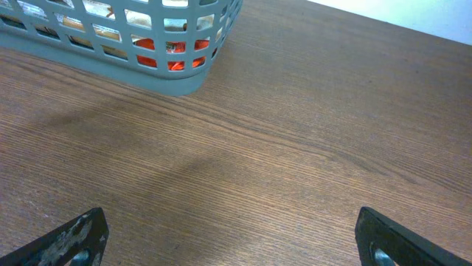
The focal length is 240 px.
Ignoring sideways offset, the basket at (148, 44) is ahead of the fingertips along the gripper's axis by 17 centimeters.
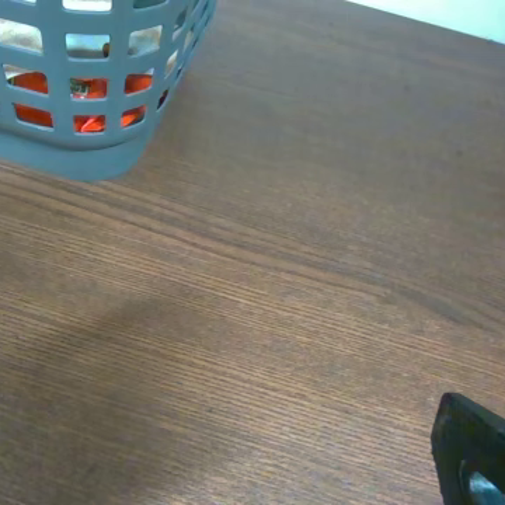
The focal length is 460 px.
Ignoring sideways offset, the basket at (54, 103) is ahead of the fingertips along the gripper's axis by 16 centimeters.
